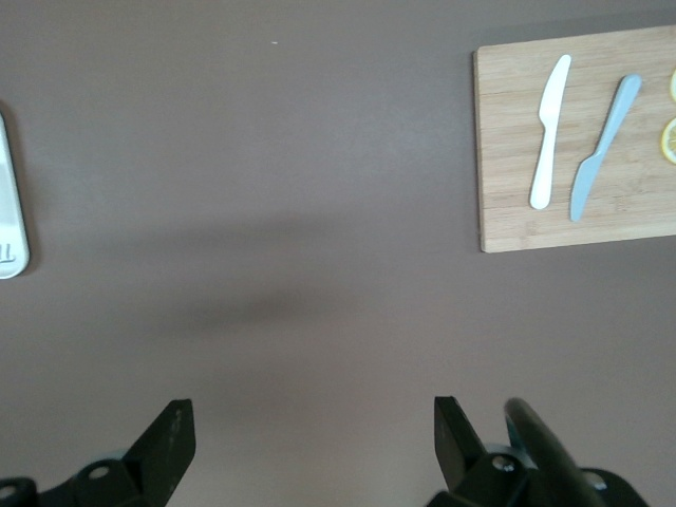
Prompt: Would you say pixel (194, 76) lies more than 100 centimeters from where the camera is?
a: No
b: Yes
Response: a

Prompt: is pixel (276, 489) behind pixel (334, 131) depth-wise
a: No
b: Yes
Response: b

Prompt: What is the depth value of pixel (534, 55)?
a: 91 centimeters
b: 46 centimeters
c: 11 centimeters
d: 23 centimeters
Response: b

